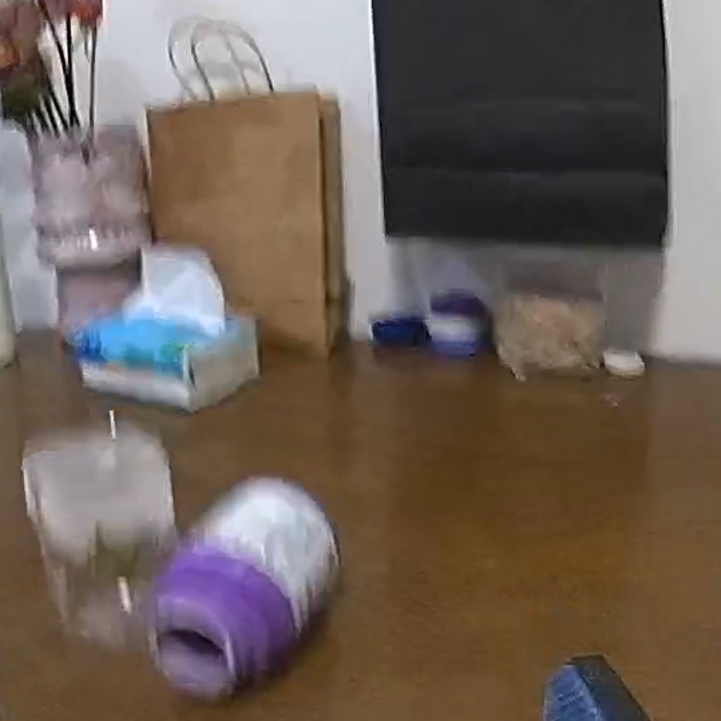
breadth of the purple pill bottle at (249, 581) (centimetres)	6
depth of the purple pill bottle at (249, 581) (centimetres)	34
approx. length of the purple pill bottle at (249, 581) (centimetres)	11
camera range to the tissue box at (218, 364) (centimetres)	71
